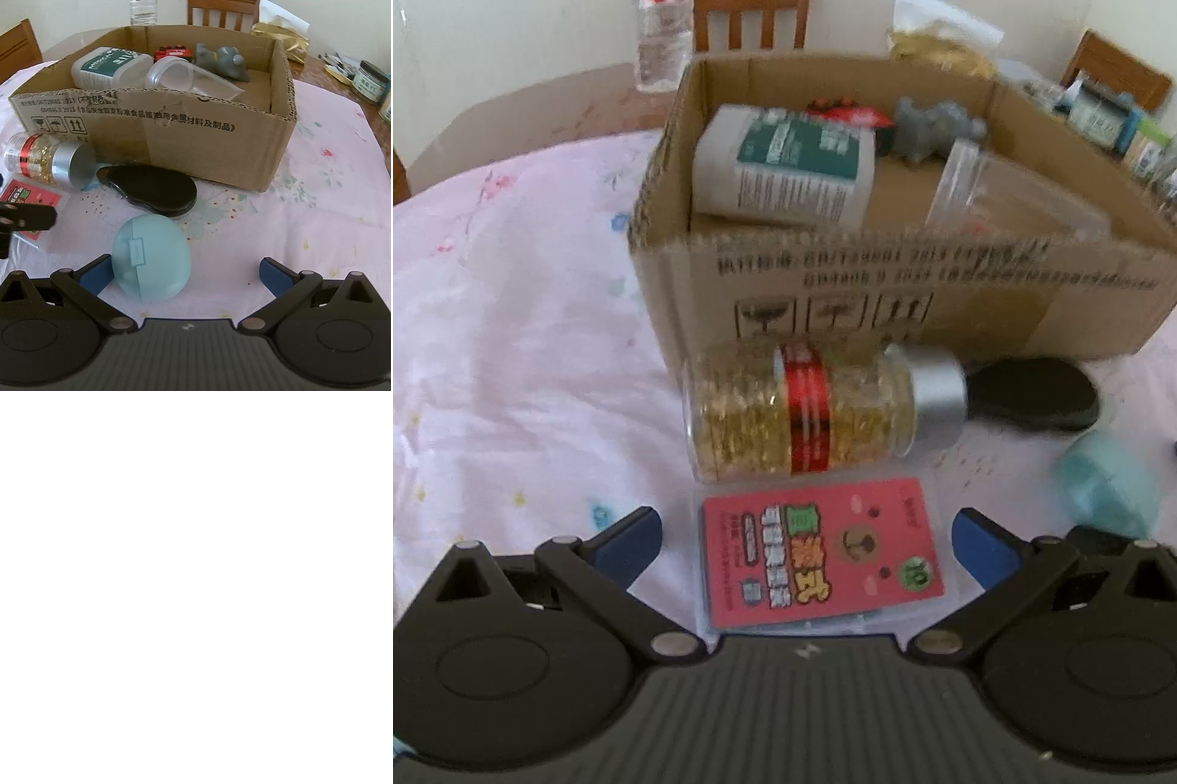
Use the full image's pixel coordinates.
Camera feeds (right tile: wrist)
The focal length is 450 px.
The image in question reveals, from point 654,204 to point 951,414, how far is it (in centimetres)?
12.0

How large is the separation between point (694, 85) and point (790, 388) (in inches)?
9.09

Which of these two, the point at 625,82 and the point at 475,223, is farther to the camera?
the point at 625,82

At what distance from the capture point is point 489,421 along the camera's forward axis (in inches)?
6.60

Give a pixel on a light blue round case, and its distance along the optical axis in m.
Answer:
(1101,482), 0.144 m

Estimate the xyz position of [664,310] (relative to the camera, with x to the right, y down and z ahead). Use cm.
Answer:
(-3.8, -2.6, 13.7)

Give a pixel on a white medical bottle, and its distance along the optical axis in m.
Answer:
(788, 162), 0.181 m

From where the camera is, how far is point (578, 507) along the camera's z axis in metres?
0.152

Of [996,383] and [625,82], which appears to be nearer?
[996,383]

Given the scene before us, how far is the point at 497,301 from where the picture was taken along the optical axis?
205 mm

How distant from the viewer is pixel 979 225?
18.7 cm

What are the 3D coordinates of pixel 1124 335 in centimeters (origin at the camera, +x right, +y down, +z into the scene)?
(17.1, -3.0, 17.8)

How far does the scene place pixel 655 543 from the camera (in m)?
0.132

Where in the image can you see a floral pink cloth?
[480, 361]

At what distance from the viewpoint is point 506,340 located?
19.2 centimetres

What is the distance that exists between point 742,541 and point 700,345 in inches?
2.66

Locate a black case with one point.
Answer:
(1029,392)

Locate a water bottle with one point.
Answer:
(661, 43)

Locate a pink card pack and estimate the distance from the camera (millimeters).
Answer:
(818, 557), 138 millimeters

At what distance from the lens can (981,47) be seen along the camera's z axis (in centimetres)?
35.9

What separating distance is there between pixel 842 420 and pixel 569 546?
0.084 metres

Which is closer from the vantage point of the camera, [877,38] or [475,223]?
[475,223]

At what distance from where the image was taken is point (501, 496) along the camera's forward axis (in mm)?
151
